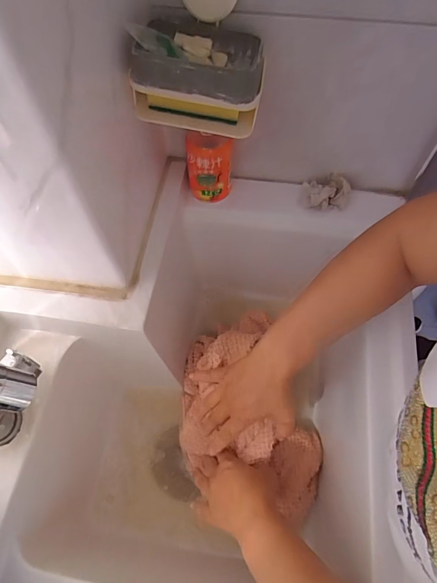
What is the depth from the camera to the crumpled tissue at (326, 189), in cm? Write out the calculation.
Edges: (302, 191), (351, 191)
True span parallel to the image plane ≈ 7.0 cm
Span in the image = 351 − 302 = 49 px
Focal length ≈ 370 px
Distance from the camera = focal length × true span / span in the image = 370 × 7.0 / 49 = 52.9 cm
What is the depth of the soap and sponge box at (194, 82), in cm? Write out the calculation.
Edges: (129, 77), (263, 77)
True span parallel to the image plane ≈ 13.8 cm
Span in the image = 263 − 129 = 134 px
Distance from the camera = focal length × true span / span in the image = 370 × 13.8 / 134 = 38.1 cm
